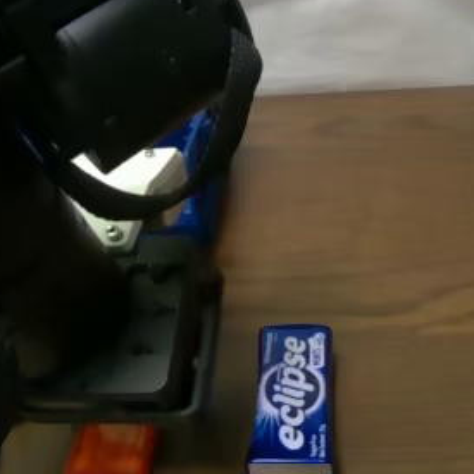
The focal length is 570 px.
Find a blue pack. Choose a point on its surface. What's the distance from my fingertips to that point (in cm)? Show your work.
Where the fingertips would meet: pixel (289, 342), depth ≈ 9.9 cm
Blue pack: pixel (293, 424), depth ≈ 24.2 cm
Forward = object depth - fingertip depth = 24.2 - 9.9 = 14.3 cm
Right of the fingertips ≈ 0.2 cm
Down from the fingertips ≈ 8.0 cm
Distance = √(forward² + right² + down²) = √(14.3² + 0.2² + 8.0²) = 16.4 cm
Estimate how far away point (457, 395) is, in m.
0.283
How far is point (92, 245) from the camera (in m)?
0.192
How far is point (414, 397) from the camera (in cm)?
28.4
